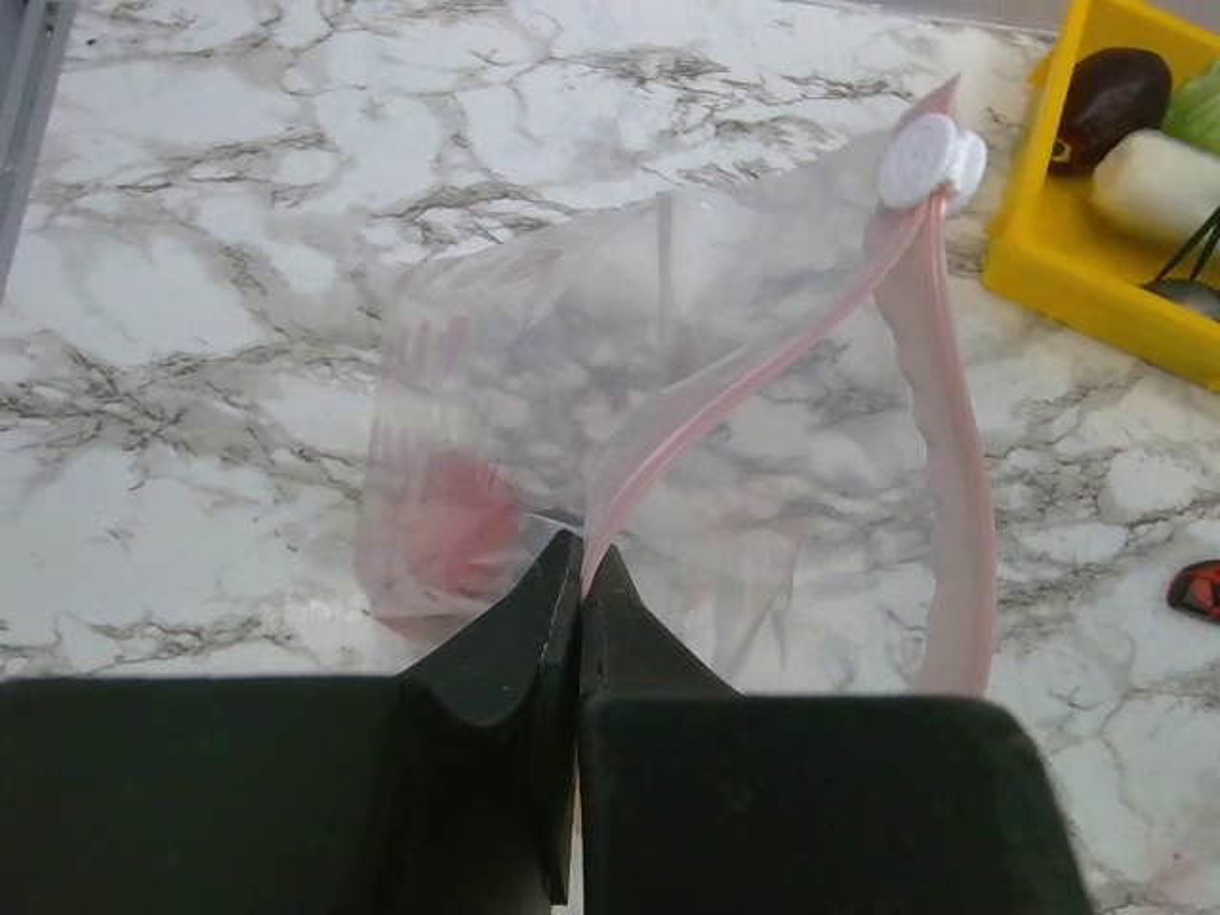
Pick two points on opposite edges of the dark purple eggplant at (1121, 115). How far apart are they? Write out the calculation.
Real size ~ 6.5 cm
Edge pixels: (1064, 102), (1158, 125)
Apparent size = sqrt((1158 - 1064)**2 + (125 - 102)**2) = 97 px
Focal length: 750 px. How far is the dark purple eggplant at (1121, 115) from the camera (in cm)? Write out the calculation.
Depth = focal length * real size / apparent size = 750 * 6.5 / 97 = 50.3 cm
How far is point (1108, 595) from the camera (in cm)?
46.8
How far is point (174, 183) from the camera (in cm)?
45.6
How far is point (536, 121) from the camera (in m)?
0.504
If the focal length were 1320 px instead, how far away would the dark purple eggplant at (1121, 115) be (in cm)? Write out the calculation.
Depth = focal length * real size / apparent size = 1320 * 6.5 / 97 = 88.5 cm
